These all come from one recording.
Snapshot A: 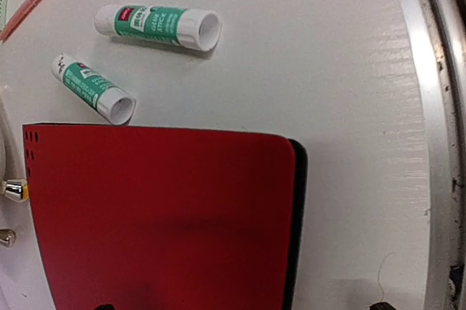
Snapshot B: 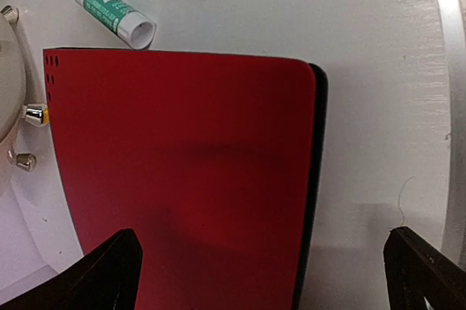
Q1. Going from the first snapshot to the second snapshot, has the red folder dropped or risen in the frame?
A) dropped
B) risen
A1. B) risen

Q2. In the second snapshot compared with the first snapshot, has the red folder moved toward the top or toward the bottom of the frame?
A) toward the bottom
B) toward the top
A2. B) toward the top

